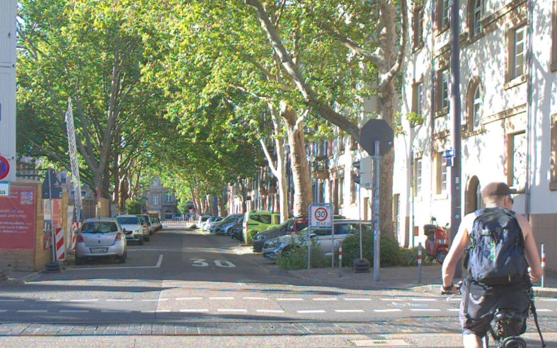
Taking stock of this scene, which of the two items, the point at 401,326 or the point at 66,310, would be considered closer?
the point at 401,326

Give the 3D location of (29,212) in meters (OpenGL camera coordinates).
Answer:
(-7.37, -1.08, -24.71)

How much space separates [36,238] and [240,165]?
143 ft

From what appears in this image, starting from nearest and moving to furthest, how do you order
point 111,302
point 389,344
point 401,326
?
point 389,344 < point 401,326 < point 111,302

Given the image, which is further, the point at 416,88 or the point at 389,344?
the point at 416,88

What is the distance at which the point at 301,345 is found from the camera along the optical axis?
34.7 feet

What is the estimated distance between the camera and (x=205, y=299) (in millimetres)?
16553

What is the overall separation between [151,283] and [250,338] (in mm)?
9783

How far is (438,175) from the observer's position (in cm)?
3450

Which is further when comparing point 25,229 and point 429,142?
point 429,142

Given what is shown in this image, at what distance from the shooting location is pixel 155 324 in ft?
42.3

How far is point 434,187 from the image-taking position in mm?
34709

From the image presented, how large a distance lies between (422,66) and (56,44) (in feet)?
101

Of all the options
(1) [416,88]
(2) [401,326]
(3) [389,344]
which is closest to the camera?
(3) [389,344]

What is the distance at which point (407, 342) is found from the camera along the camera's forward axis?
1093 cm

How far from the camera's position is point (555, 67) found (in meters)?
24.0

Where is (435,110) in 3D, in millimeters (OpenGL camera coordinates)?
(6369, 2462, -34878)

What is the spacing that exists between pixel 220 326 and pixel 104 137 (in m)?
62.3

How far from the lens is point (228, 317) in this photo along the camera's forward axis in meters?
13.7

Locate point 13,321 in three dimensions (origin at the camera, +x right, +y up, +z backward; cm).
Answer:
(-413, -219, -1296)

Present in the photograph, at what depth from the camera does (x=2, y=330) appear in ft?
38.8

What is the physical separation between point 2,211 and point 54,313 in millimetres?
11218

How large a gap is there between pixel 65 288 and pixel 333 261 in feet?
28.1
